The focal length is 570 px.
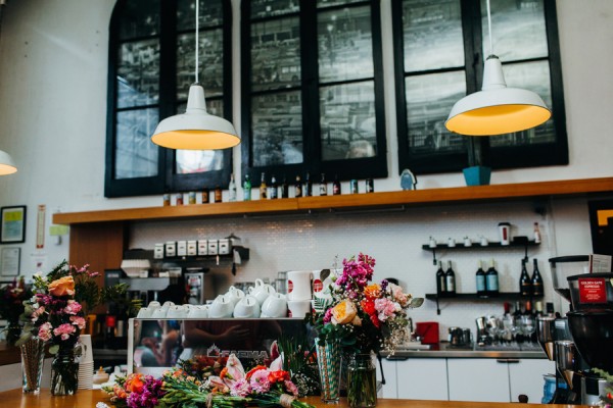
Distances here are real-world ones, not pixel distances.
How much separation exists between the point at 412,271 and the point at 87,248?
3065mm

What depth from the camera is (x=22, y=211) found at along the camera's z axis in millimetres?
5910

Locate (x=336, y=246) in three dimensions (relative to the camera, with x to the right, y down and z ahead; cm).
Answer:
(26, 37, 500)

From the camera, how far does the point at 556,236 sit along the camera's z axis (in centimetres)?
451

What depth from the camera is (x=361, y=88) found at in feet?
16.8

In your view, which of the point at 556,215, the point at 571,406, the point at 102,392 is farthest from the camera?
the point at 556,215

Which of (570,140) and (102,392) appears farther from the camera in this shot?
(570,140)

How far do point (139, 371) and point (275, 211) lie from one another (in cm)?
254

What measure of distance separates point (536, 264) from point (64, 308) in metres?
3.54

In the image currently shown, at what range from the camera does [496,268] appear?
4.60m

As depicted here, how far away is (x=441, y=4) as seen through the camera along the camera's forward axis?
16.5ft

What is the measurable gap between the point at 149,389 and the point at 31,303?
0.81 metres

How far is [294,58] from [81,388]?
368cm

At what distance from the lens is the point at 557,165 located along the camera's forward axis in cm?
457

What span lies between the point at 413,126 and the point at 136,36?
118 inches

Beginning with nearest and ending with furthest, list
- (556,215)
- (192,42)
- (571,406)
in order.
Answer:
(571,406)
(556,215)
(192,42)

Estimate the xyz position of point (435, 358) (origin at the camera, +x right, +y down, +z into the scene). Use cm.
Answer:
(92, 110, 404)

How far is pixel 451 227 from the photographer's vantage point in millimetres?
4750

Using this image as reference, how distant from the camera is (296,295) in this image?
2.36 m

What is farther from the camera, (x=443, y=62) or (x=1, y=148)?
(x=1, y=148)

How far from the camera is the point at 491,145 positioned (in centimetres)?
471

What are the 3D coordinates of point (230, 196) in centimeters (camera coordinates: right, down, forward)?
(-69, -7, 514)

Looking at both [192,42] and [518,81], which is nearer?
[518,81]
